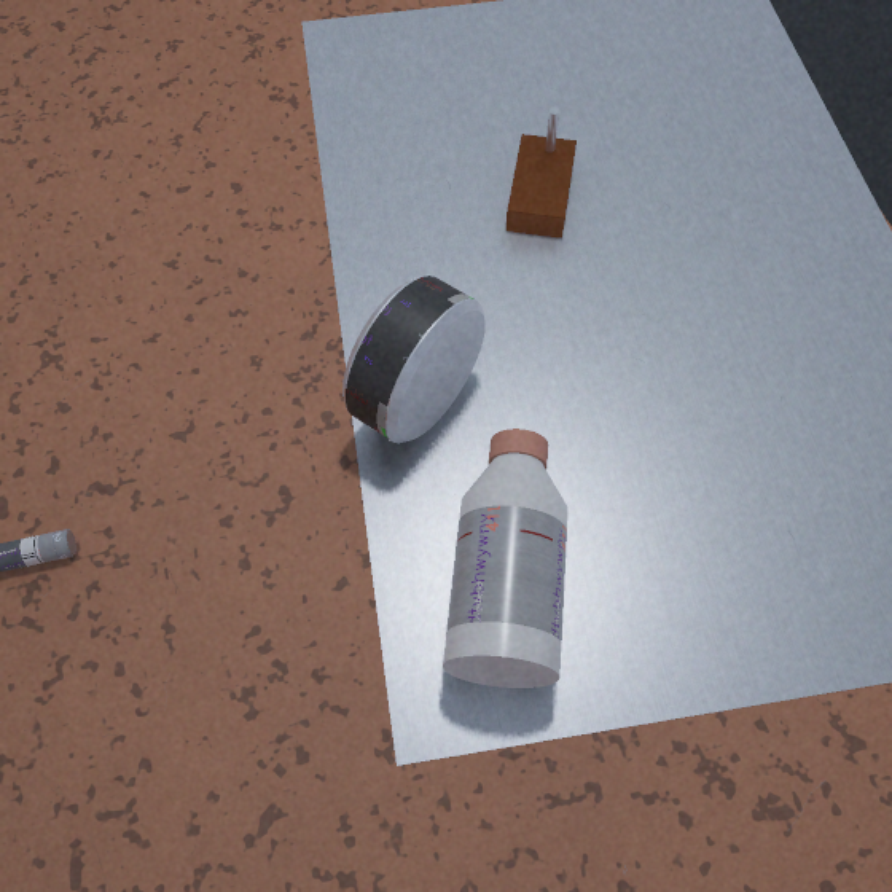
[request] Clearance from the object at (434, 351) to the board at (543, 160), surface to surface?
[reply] 9.6 centimeters
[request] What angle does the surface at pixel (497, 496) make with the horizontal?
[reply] 20 deg
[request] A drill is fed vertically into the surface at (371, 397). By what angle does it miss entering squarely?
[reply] 67 deg
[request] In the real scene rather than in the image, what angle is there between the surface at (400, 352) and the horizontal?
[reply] 29 deg
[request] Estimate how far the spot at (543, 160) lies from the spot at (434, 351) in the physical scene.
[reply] 20.6 centimeters
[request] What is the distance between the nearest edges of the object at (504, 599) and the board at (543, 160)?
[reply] 16.5 centimeters
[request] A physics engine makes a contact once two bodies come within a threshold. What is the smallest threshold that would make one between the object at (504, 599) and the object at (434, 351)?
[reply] 3.7 centimeters
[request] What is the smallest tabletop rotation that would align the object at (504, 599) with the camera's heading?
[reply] 7 deg
